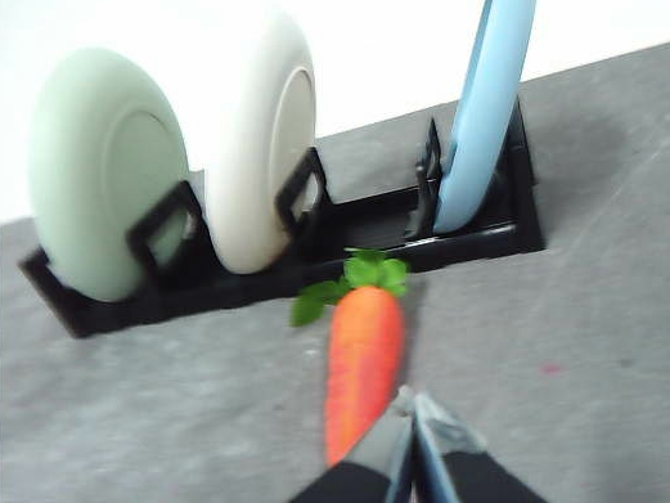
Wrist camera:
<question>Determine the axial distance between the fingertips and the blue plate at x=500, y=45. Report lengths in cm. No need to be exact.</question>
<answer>22 centimetres</answer>
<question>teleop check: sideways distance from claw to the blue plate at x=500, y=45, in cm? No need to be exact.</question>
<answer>right 5 centimetres</answer>
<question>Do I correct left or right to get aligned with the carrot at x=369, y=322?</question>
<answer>left</answer>
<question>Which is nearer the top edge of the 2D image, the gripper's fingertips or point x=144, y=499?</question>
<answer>the gripper's fingertips</answer>
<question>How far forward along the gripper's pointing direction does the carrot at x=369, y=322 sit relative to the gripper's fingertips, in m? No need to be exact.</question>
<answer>0.19 metres</answer>
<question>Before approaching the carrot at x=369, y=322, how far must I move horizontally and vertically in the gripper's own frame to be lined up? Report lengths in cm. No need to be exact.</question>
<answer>left 3 centimetres / down 6 centimetres</answer>
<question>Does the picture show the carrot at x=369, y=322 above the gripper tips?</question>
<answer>yes</answer>
